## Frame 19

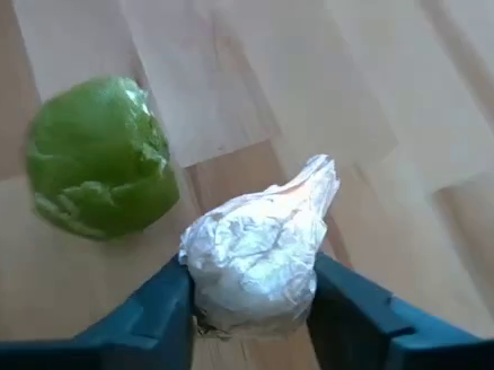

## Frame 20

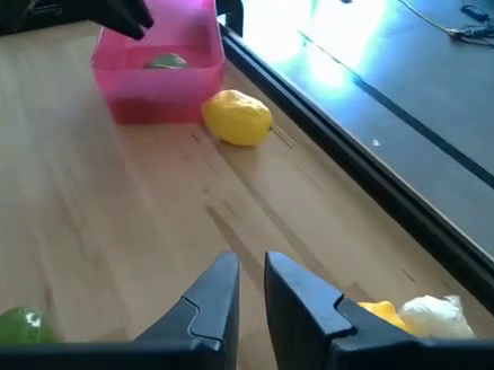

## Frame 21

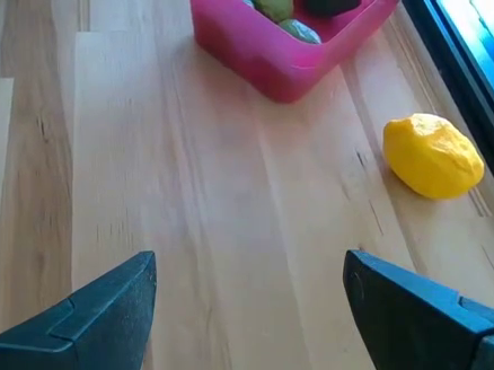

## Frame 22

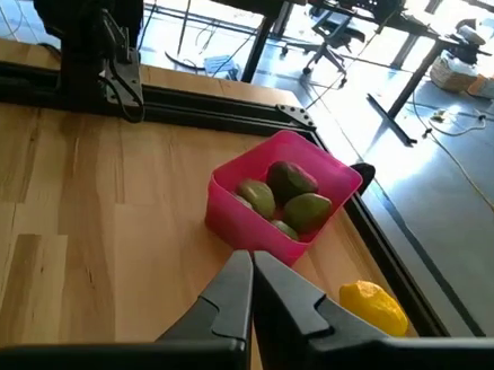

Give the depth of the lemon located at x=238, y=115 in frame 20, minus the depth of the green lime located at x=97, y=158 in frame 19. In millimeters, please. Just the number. 239
